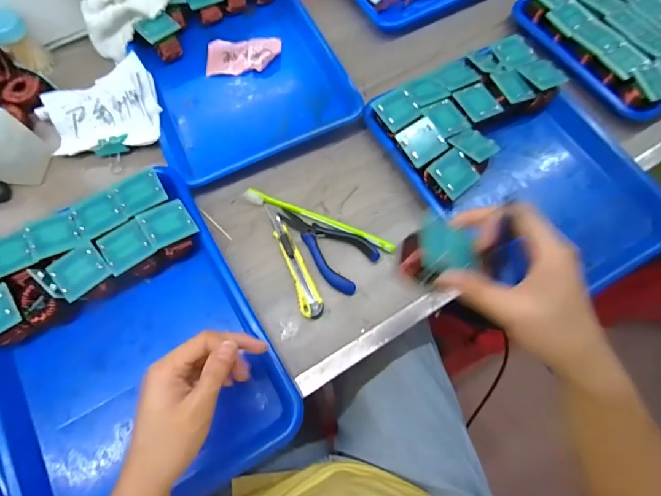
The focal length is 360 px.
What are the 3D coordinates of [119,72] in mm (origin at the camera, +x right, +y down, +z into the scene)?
(-263, -219, 451)

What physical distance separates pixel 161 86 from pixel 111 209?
0.219m

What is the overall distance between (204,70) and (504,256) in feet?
1.607

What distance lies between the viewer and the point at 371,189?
1.465 feet

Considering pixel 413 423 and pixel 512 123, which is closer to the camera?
pixel 413 423

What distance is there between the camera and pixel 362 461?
1.448 ft

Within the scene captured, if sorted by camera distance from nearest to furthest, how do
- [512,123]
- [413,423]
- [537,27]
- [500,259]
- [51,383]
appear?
[500,259], [51,383], [413,423], [512,123], [537,27]

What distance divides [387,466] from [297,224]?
299 millimetres

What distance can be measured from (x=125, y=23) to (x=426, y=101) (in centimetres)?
41.5

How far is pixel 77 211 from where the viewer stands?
1.260 ft

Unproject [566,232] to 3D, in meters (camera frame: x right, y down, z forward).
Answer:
(0.284, -0.018, 0.434)

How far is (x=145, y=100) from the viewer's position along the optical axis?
1.465ft

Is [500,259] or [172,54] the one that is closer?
[500,259]

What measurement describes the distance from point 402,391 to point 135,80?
0.502 meters

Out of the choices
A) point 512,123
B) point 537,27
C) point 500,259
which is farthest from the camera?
point 537,27

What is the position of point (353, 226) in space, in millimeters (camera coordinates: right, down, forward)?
(27, -26, 429)

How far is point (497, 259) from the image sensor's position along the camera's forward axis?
0.236 m

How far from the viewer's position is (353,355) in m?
0.380

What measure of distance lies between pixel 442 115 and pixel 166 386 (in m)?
0.401

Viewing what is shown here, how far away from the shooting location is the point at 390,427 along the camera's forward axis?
429 millimetres

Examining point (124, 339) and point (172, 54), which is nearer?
point (124, 339)

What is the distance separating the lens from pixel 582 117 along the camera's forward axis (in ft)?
1.558

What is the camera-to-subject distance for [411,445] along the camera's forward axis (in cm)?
41.9
